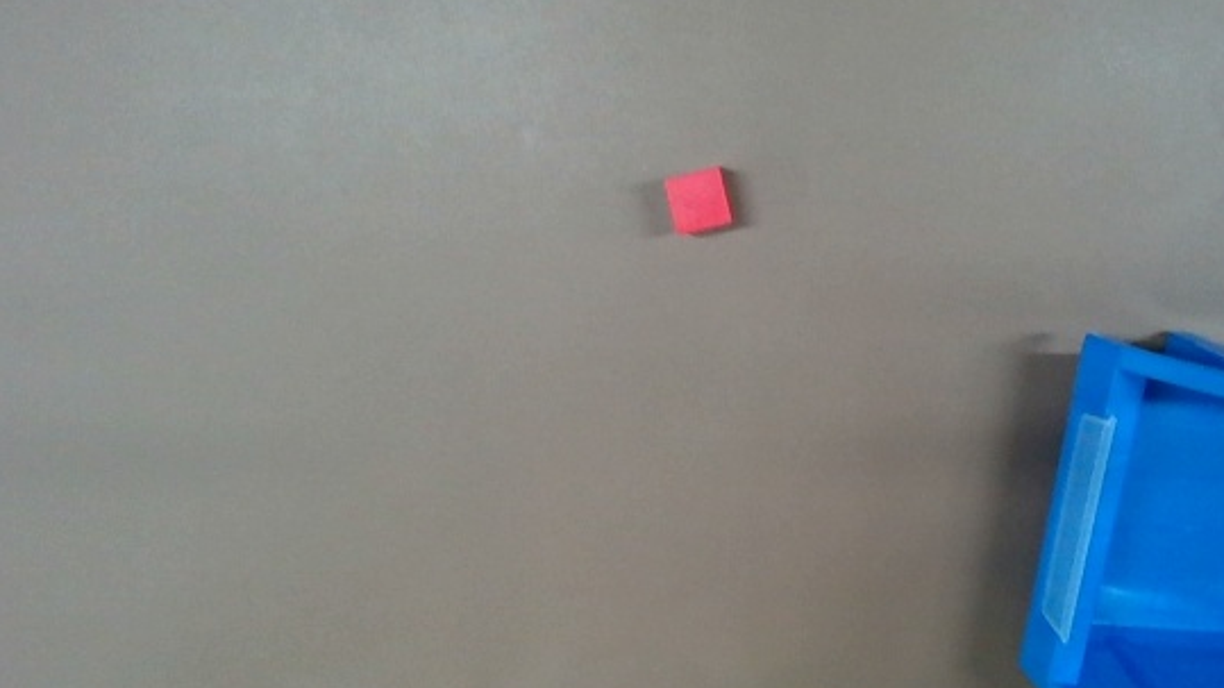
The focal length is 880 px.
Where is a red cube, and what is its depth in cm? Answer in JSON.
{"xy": [693, 196], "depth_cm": 54.2}
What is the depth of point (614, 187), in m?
0.576
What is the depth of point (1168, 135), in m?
0.555
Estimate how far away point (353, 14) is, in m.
0.550
